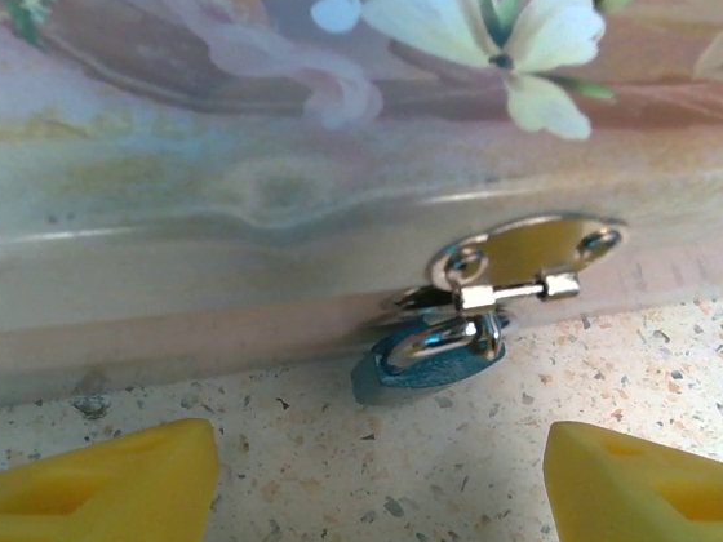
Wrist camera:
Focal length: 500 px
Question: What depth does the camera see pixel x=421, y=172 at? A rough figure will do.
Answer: 2 in.

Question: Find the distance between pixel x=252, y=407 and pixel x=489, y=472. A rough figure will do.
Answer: 2 in.

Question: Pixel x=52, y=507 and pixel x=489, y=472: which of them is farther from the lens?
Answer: Pixel x=489, y=472.

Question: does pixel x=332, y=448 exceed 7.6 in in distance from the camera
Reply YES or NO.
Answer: NO.

